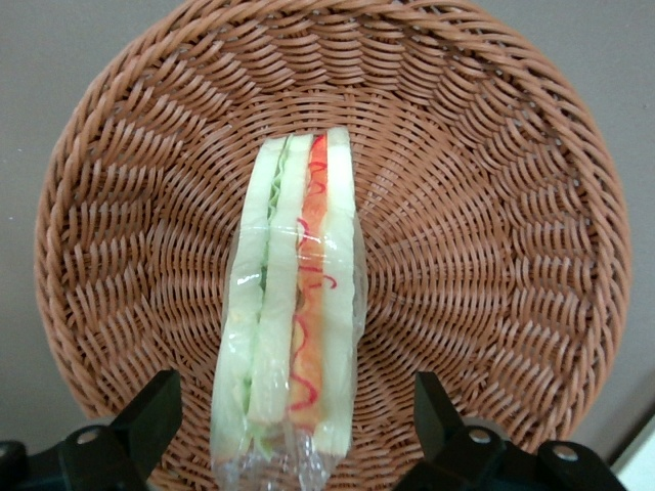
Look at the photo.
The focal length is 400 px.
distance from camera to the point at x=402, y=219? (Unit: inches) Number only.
9.0
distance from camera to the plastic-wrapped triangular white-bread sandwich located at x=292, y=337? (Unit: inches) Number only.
5.5
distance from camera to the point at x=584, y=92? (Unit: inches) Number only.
8.8
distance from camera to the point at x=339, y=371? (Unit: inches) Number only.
5.4
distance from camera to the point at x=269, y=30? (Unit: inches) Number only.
7.2
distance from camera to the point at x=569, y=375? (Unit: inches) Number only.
7.9
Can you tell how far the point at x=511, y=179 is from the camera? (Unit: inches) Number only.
8.4
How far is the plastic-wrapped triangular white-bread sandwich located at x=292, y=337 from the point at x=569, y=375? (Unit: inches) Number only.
6.0
